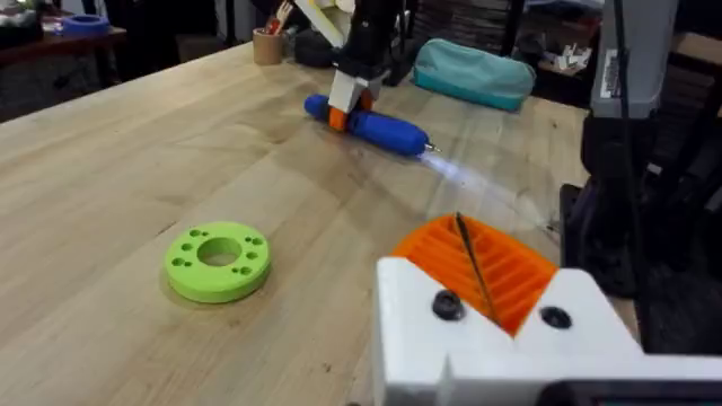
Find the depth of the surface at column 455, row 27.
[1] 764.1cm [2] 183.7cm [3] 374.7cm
2

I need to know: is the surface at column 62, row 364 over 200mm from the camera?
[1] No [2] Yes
2

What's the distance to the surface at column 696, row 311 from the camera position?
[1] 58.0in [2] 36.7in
1

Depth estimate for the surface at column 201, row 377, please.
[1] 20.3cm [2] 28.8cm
2

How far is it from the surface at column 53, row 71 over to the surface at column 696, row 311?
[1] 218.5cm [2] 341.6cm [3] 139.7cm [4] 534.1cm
2

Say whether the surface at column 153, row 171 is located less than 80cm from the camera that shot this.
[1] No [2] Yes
2

